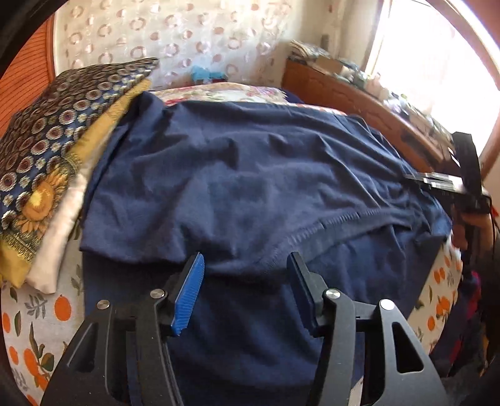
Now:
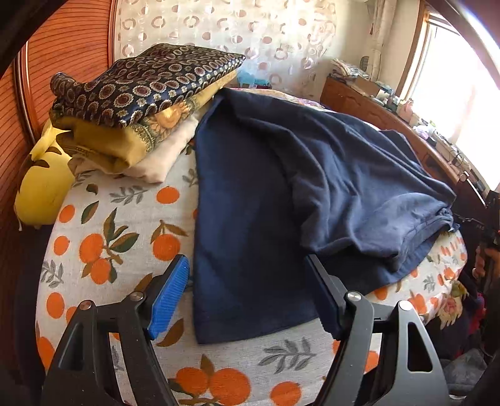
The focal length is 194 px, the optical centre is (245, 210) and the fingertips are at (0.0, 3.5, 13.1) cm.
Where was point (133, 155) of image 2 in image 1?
[17, 275]
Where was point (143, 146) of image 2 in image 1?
[22, 259]
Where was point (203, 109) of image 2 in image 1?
[97, 153]
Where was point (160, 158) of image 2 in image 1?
[45, 263]
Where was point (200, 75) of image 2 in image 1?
[69, 122]
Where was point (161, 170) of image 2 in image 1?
[49, 279]
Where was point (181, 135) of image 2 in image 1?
[64, 214]
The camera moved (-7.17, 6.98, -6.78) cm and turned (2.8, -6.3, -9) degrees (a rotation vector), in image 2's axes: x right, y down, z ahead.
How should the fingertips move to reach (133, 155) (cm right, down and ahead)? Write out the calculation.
Same point in image 1: (17, 275)
Lens distortion: too large to triangulate
Estimated depth ≈ 13.7 cm
Right of the camera ≈ -9.3 cm
Down from the camera ≈ -4.6 cm
From the fingertips = (right, down, depth) - fingertips = (-9.3, -4.6, 13.7) - (0.0, 3.5, 13.1) = (-9.3, -8.1, 0.6) cm
Between the fingers? no
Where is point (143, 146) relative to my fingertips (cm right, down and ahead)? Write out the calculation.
Same point in image 1: (22, 259)
Lens distortion: too large to triangulate
Estimated depth ≈ 14.6 cm
Right of the camera ≈ -8.9 cm
Down from the camera ≈ -5.6 cm
From the fingertips = (right, down, depth) - fingertips = (-8.9, -5.6, 14.6) - (0.0, 3.5, 13.1) = (-8.9, -9.1, 1.5) cm
Between the fingers? no
